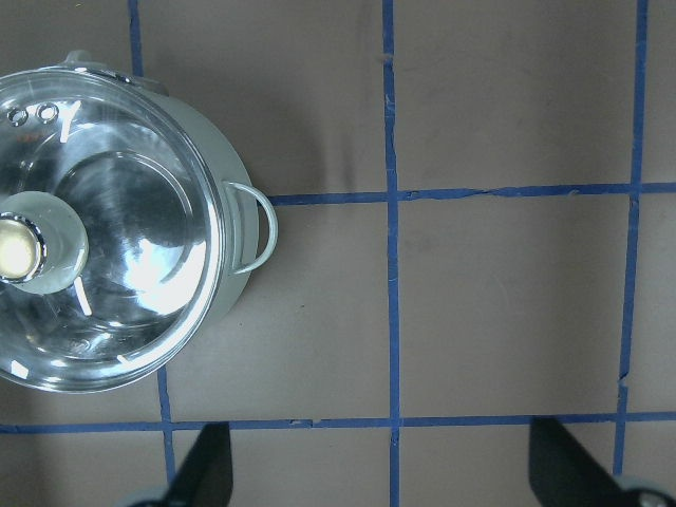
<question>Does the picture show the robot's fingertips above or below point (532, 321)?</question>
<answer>below</answer>
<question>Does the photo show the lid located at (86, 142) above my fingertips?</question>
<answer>yes</answer>
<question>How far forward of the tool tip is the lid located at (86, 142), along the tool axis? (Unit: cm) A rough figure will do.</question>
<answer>27</answer>
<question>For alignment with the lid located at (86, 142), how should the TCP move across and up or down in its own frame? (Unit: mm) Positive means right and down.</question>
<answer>(-228, -129)</answer>
